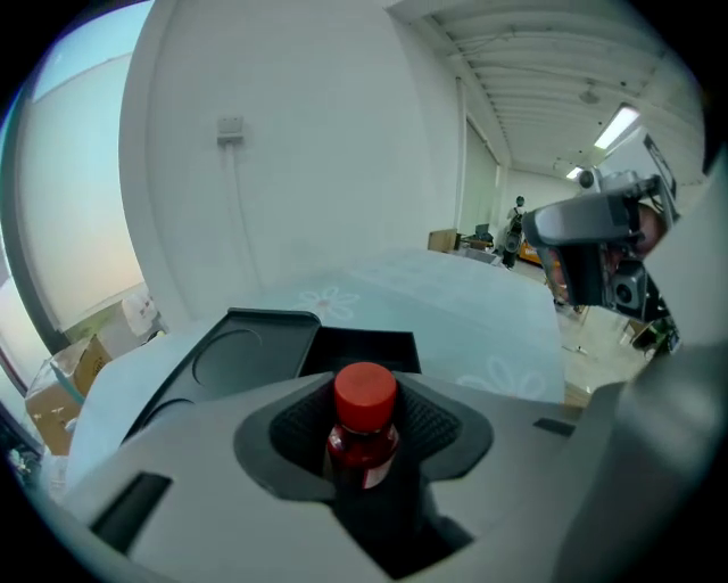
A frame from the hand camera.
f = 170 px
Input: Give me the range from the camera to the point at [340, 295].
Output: Roughly 39.7 cm.
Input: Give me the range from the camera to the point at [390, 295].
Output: Roughly 39.1 cm.
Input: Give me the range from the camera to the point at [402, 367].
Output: Roughly 20.7 cm.
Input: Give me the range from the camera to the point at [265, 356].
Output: Roughly 15.6 cm.
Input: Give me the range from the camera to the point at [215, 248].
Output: Roughly 46.1 cm.
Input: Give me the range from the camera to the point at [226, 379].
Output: Roughly 12.7 cm.
